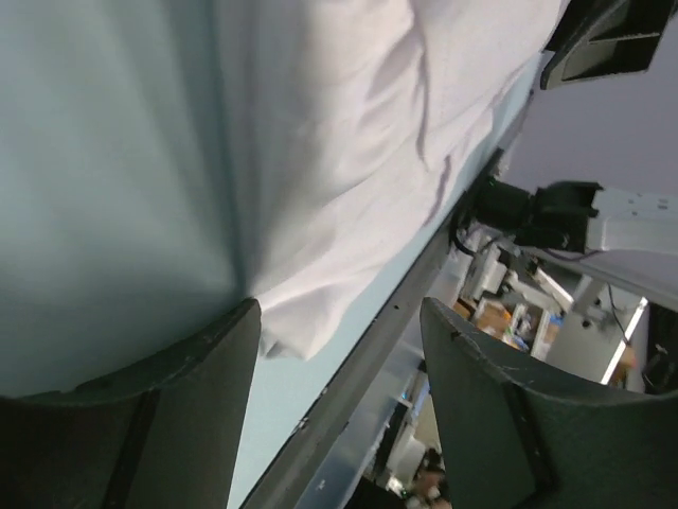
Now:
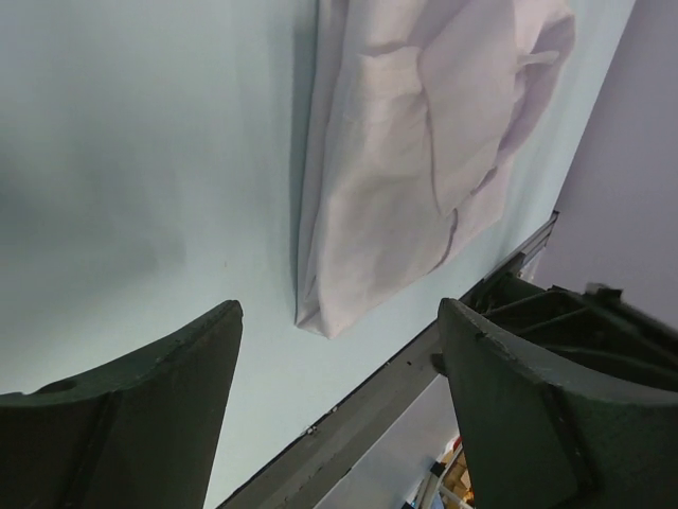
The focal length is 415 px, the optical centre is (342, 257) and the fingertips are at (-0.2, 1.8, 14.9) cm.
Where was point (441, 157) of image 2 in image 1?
[435, 112]
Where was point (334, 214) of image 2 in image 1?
[283, 246]
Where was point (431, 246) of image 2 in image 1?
[416, 208]
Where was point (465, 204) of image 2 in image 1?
[460, 144]
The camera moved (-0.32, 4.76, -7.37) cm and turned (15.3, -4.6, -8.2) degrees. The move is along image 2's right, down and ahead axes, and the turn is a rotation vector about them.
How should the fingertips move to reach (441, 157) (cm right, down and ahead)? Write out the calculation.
Same point in image 1: (435, 112)
Lens distortion: small
With the camera's turn undone = (435, 112) rotated by (-15.3, 4.6, 8.2) degrees = (477, 243)
Disparity in y = 243 − 157 = 86 px
Pixels from centre = 243 − 257 = -14 px
Depth = (focal length × move down − pixels from centre × move ahead) ÷ disparity = (415 × 4.76 − (-14) × (-7.37)) ÷ 86 = (1975.4 − 103.18) ÷ 86 = 1872.22 ÷ 86 = 21.8 cm
Right of the camera = (x − centre x) × depth ÷ focal length = (441 − 342) × 21.8 ÷ 415 = 5.2 cm
Down from the camera = (y − centre y) × depth ÷ focal length = (157 − 257) × 21.8 ÷ 415 = -5.3 cm
Offset = (right, down, depth) − fingertips = (5.2, -5.3, 21.8) − (-0.2, 1.8, 14.9) = (5.4, -7.1, 6.9) cm
Would closing now pinch that exact spot? no
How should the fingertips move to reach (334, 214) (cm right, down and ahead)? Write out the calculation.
Same point in image 1: (283, 246)
Lens distortion: small
With the camera's turn undone = (283, 246) rotated by (-15.3, 4.6, 8.2) degrees = (310, 352)
Disparity in y = 352 − 214 = 138 px
Pixels from centre = 352 − 257 = 95 px
Depth = (focal length × move down − pixels from centre × move ahead) ÷ disparity = (415 × 4.76 − 95 × (-7.37)) ÷ 138 = (1975.4 − (-700.15)) ÷ 138 = 2675.55 ÷ 138 = 19.4 cm
Right of the camera = (x − centre x) × depth ÷ focal length = (334 − 342) × 19.4 ÷ 415 = -0.4 cm
Down from the camera = (y − centre y) × depth ÷ focal length = (214 − 257) × 19.4 ÷ 415 = -2.0 cm
Offset = (right, down, depth) − fingertips = (-0.4, -2.0, 19.4) − (-0.2, 1.8, 14.9) = (-0.2, -3.8, 4.5) cm
Would closing now pinch that exact spot? no
